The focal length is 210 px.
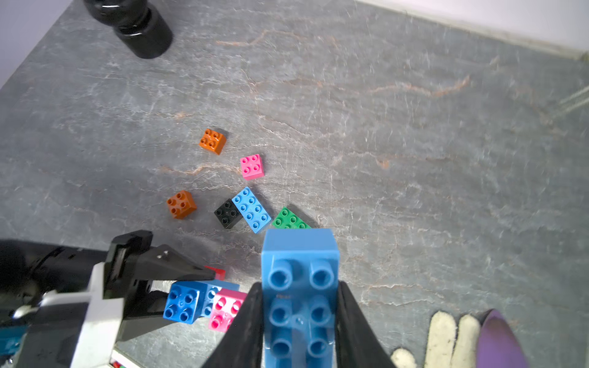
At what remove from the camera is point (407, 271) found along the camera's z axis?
300mm

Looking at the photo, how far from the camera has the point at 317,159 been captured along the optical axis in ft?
1.149

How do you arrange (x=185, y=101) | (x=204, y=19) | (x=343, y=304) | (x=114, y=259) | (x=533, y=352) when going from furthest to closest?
(x=204, y=19), (x=185, y=101), (x=533, y=352), (x=114, y=259), (x=343, y=304)

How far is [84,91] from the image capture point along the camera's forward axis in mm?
418

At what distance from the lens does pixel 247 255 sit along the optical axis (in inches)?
12.60

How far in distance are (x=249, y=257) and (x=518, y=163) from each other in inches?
17.63

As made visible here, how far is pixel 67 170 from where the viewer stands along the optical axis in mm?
378

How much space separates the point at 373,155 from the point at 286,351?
12.26 inches

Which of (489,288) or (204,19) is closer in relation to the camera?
(489,288)

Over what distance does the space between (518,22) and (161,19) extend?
66.3cm

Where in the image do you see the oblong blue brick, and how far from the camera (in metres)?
(300, 306), 0.083 metres

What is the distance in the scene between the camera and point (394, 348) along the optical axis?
0.279 meters

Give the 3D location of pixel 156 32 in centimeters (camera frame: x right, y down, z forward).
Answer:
(-26.5, -25.9, 39.1)

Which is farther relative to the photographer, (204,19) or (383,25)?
(204,19)

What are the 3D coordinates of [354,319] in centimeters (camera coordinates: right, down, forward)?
(2.0, 4.6, 7.2)

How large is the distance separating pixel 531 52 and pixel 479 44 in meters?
0.090

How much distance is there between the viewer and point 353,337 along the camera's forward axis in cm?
6.6

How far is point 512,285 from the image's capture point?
28.8cm
